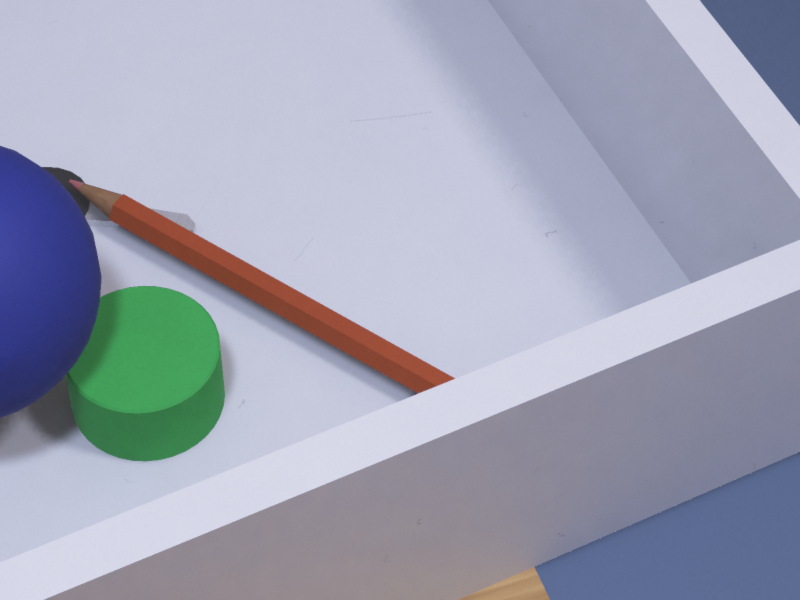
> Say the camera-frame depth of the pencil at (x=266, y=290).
58.4 cm.
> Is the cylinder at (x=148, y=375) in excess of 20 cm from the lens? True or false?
True.
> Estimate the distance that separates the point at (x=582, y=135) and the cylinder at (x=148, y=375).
15.1 cm.
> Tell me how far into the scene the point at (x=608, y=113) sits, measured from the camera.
61.0 cm.
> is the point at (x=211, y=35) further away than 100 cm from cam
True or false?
False.
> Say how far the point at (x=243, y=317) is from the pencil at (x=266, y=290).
1.3 cm.
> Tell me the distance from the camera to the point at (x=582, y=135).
63.1 cm.
